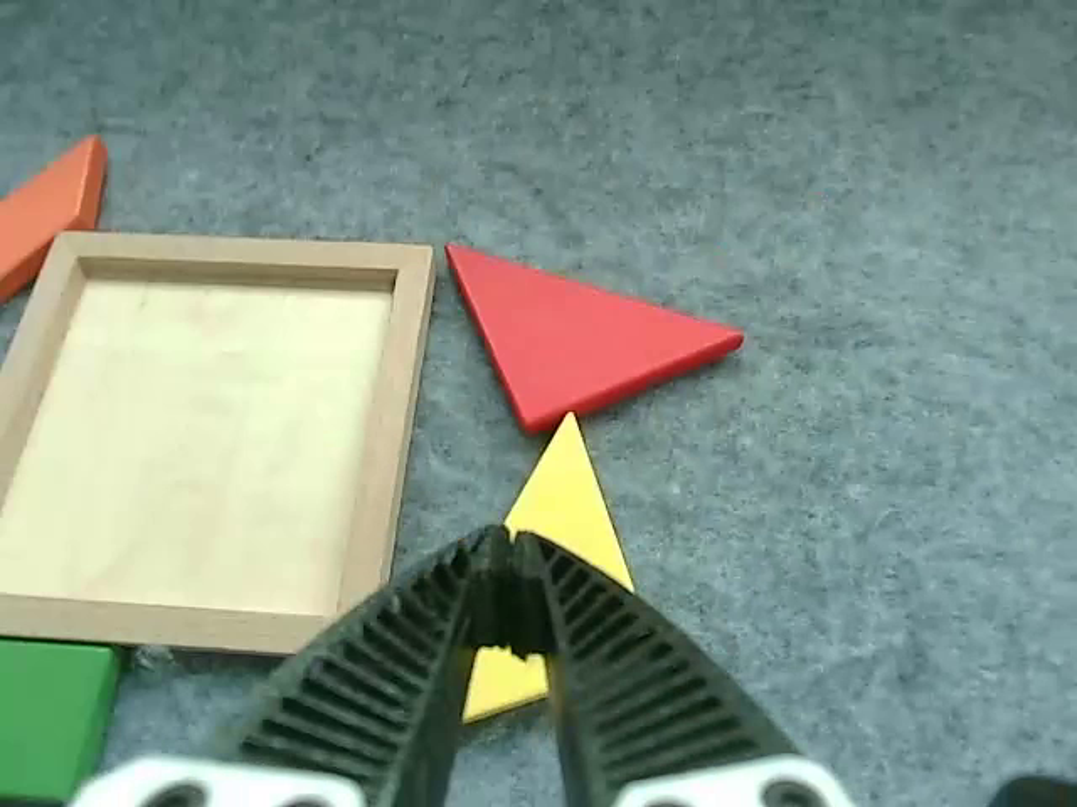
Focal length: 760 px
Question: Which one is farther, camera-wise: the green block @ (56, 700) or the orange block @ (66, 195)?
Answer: The orange block

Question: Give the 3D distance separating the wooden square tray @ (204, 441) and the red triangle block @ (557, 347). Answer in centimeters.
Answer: ~10.3 cm

